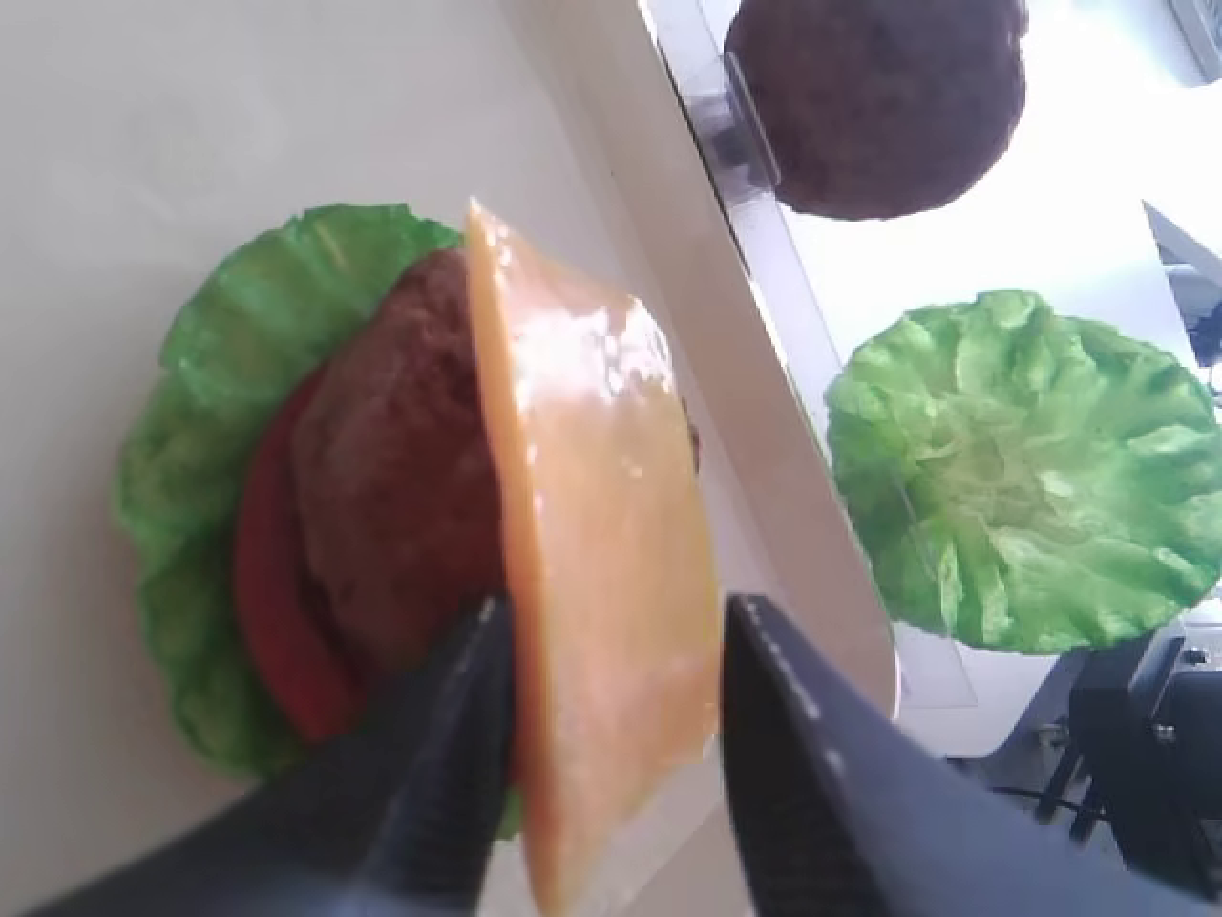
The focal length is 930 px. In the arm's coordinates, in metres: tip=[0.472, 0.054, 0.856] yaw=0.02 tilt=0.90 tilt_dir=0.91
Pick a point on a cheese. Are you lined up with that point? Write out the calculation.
Cheese: pixel (583, 497)
Spot straight below the gripper: (621, 632)
Offset right in the image ≈ -0.010 m
Offset up in the image ≈ 0.016 m
Image right, in the arm's axes = (cos(yaw), sin(yaw)) = (cos(0.02), sin(0.02)) = (1.000, 0.020)
Image up, in the arm's axes = (-sin(yaw), cos(yaw)) = (-0.020, 1.000)
Move = offset right × image right + offset up × image up = -0.010 × (1.000, 0.020) + 0.016 × (-0.020, 1.000) = (-0.010, 0.016) m
Goal = tip + move = (0.472, 0.054) + (-0.010, 0.016) = (0.462, 0.070) m
Length of the move = √((-0.010)² + 0.016²) = 0.019 m
Lined up (within 0.02 m)? 0.019 < 0.02, so yes
